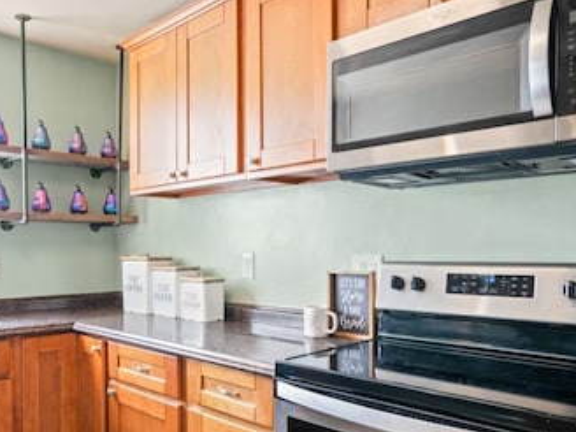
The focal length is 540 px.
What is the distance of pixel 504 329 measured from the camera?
1.71 meters

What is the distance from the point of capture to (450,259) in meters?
1.94

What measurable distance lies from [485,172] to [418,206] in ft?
1.02

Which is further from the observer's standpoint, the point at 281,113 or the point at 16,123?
the point at 16,123

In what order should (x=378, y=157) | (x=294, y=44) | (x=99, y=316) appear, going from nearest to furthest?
(x=378, y=157) < (x=294, y=44) < (x=99, y=316)

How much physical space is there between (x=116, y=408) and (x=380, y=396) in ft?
4.27

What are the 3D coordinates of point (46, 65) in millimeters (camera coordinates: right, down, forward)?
(-1366, -848, 2959)

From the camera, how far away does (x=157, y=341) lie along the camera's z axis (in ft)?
6.49

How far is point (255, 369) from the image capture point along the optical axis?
1.65 meters

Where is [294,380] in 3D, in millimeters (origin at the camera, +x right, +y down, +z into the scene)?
(13, 466, 1535)

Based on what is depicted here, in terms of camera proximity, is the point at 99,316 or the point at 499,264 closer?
the point at 499,264

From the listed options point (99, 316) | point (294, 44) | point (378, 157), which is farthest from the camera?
point (99, 316)

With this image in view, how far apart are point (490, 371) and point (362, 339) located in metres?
0.54

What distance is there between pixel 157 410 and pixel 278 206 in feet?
3.31

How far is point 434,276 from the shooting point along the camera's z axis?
1869 mm

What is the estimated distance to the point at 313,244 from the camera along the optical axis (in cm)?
230

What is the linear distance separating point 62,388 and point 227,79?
5.06 ft

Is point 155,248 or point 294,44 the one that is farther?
point 155,248

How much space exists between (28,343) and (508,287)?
1.88 metres

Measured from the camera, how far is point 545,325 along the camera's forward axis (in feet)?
5.39

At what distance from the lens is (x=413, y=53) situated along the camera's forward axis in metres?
1.63

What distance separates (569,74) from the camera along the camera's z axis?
137 cm

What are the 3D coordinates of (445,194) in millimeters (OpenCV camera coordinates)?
(528, -71, 1971)
